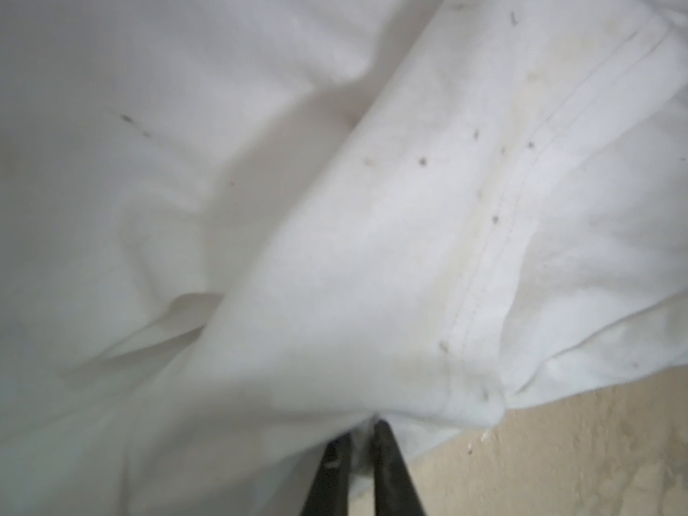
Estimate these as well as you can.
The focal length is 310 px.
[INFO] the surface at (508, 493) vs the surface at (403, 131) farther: the surface at (508, 493)
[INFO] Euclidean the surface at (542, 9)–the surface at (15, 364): 159 millimetres
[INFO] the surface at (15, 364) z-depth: 86 millimetres
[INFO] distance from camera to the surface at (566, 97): 83 millimetres
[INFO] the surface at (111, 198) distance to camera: 83 millimetres
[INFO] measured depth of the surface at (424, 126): 69 millimetres
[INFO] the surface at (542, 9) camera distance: 75 millimetres
